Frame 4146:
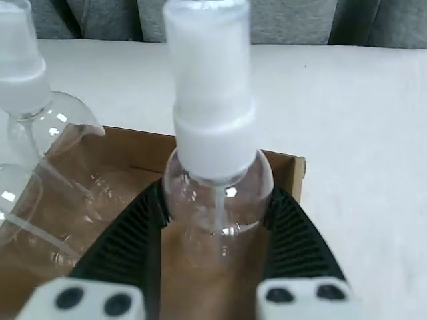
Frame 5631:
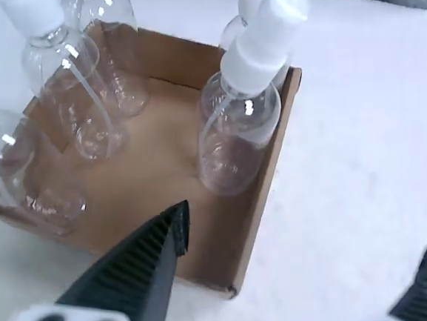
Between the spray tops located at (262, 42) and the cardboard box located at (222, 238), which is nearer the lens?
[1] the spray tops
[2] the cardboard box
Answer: [1] the spray tops
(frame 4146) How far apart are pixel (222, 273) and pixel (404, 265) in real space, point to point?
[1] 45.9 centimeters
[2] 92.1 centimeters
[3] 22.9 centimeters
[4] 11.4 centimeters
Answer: [4] 11.4 centimeters
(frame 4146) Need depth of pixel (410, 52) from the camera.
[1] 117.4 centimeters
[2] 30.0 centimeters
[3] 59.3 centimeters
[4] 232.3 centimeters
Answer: [2] 30.0 centimeters
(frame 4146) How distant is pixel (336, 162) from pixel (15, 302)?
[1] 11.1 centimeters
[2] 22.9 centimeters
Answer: [2] 22.9 centimeters
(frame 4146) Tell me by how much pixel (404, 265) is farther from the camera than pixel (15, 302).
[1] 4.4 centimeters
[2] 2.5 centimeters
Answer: [2] 2.5 centimeters
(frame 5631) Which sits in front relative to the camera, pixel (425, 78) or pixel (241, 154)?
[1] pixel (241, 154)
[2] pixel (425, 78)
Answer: [1] pixel (241, 154)
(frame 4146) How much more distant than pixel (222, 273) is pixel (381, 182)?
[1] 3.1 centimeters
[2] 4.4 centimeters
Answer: [1] 3.1 centimeters
